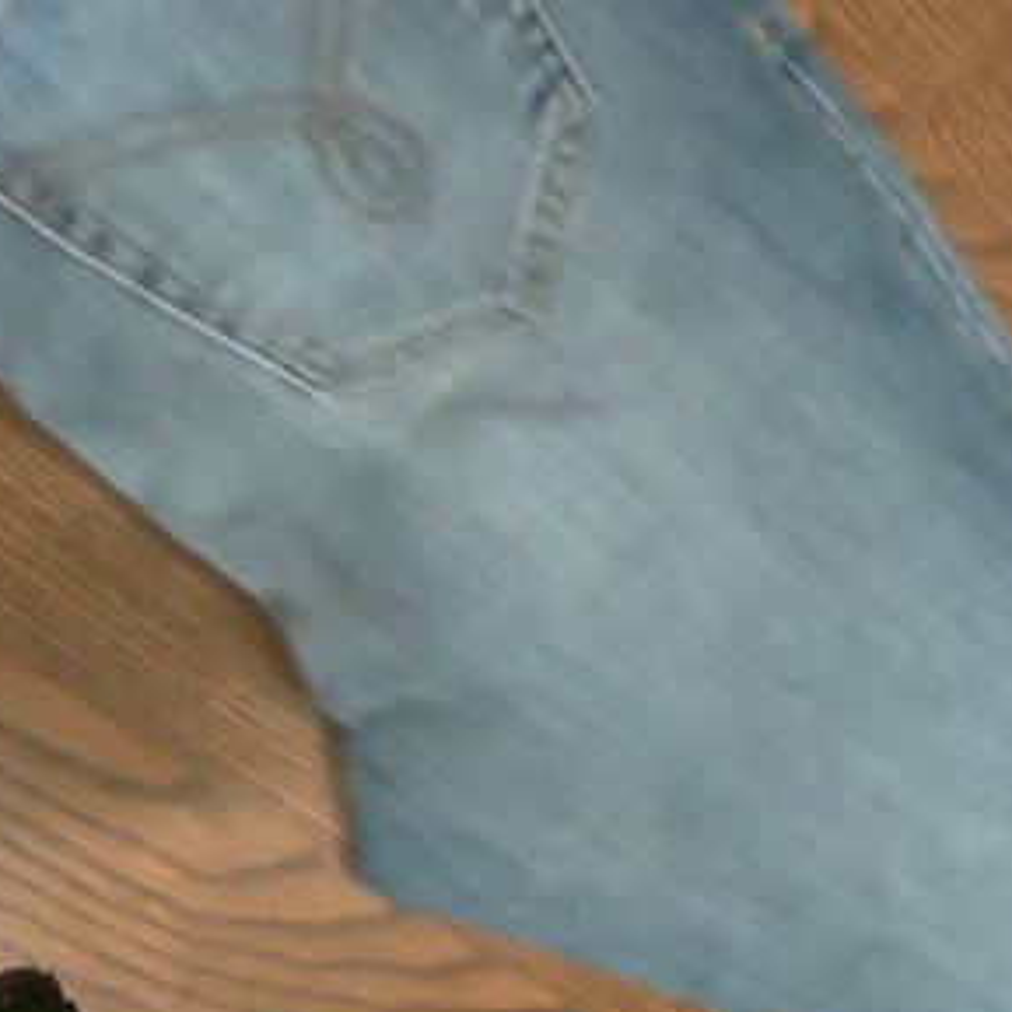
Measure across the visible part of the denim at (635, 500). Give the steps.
True size ≈ 23.9 cm
Edges: (345, 752), (941, 237)
Apparent size = √((941 − 345)² + (752 − 237)²) = 788 px
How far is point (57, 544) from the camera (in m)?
0.282
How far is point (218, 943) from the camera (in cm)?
30.9
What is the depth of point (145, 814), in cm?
29.8
